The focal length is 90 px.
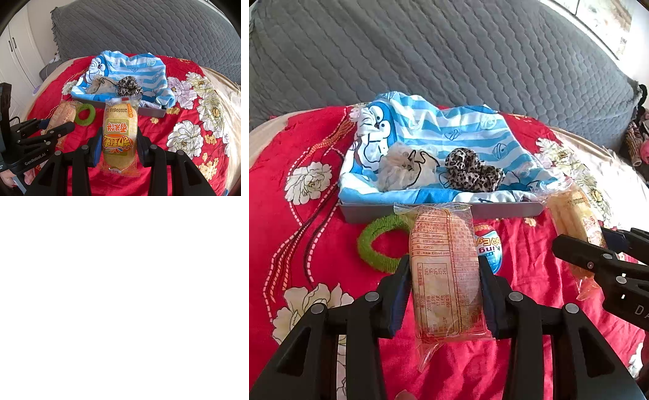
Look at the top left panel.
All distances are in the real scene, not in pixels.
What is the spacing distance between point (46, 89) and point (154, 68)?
548 millimetres

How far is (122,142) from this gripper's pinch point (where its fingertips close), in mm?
38

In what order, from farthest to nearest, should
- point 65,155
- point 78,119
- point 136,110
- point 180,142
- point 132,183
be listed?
point 78,119
point 180,142
point 132,183
point 136,110
point 65,155

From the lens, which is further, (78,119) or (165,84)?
(78,119)

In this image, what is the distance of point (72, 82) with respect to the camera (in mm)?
379

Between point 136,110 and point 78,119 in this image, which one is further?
point 78,119

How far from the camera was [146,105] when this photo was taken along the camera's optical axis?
0.713ft

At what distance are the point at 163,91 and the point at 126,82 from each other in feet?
0.407

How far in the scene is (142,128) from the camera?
0.723 ft

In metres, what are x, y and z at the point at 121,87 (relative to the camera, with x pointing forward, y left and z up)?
(0.287, -0.005, 0.057)

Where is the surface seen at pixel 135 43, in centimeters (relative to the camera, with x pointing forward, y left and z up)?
(49.4, -10.0, 40.3)

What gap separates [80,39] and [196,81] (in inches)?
30.44

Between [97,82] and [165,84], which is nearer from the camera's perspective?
[165,84]

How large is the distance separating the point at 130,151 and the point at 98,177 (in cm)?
14.8

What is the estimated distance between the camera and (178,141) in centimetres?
17.7

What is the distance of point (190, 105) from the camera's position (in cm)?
22.1

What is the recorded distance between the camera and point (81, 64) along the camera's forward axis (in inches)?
18.61

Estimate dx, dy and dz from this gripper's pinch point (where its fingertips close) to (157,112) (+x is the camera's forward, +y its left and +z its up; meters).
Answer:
(0.088, -0.092, 0.019)

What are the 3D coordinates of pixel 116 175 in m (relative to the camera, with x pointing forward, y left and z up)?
(0.158, 0.007, -0.151)

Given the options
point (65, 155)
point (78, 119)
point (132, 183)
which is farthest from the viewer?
point (78, 119)

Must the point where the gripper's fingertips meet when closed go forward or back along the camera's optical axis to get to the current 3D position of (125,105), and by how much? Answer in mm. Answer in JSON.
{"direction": "back", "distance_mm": 19}

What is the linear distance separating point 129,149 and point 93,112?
7.88 inches

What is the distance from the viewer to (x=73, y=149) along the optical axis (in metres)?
0.207

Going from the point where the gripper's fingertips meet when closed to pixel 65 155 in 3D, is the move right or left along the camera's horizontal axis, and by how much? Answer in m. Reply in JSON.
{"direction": "left", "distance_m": 0.048}

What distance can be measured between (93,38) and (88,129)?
612mm

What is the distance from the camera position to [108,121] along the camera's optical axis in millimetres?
103

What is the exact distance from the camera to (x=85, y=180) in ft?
0.131
